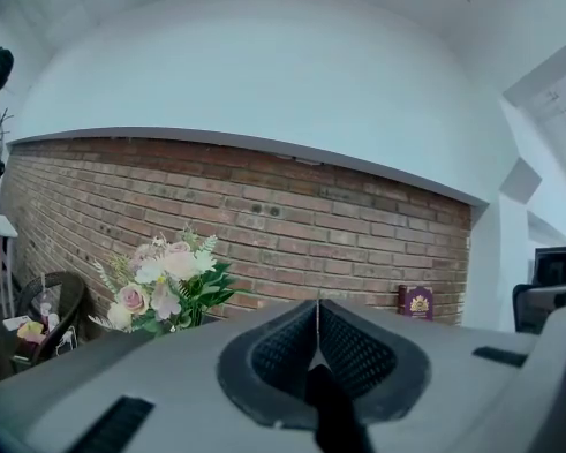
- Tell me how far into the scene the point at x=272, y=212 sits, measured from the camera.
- 68.0 cm
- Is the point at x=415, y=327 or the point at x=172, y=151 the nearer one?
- the point at x=415, y=327
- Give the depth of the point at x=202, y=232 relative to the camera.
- 68.2 cm
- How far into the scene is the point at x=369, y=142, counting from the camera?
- 54.3 cm
